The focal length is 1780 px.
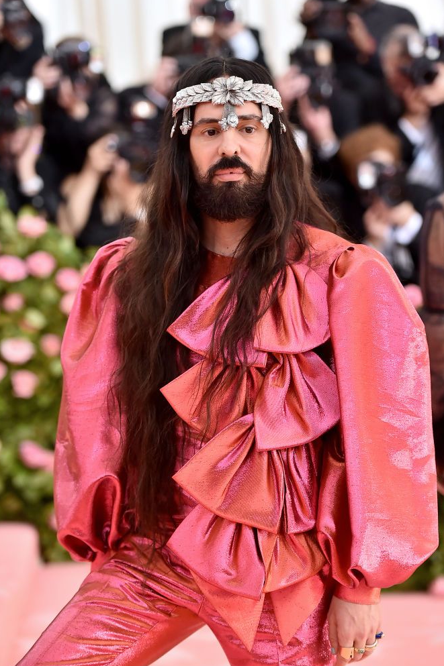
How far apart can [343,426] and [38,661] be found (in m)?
0.72

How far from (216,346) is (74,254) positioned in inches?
142

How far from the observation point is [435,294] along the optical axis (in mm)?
4710

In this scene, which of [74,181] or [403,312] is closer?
[403,312]

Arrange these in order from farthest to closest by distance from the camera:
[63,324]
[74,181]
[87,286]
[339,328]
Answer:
1. [74,181]
2. [63,324]
3. [87,286]
4. [339,328]

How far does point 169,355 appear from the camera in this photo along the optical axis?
12.0 ft

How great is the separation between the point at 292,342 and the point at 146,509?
1.57 feet

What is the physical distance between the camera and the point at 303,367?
11.4ft

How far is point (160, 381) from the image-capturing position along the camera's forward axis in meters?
3.61

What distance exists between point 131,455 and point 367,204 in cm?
373

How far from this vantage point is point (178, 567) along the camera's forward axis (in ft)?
11.6

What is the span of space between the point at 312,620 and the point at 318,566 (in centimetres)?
12

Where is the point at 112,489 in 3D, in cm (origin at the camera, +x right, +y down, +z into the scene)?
(-23, 33, 373)

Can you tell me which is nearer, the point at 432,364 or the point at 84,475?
the point at 84,475

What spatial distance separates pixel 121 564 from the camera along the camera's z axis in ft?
11.9

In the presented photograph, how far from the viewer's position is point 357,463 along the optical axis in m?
3.29

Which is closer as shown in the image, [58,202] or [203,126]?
[203,126]

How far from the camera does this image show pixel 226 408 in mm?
3478

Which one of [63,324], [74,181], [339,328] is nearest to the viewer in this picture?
[339,328]

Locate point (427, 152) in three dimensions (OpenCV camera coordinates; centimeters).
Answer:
(88, -77, 758)

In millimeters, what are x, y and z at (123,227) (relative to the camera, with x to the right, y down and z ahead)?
(-245, -264, 4442)

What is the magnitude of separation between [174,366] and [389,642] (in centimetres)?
210

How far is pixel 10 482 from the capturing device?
6898mm
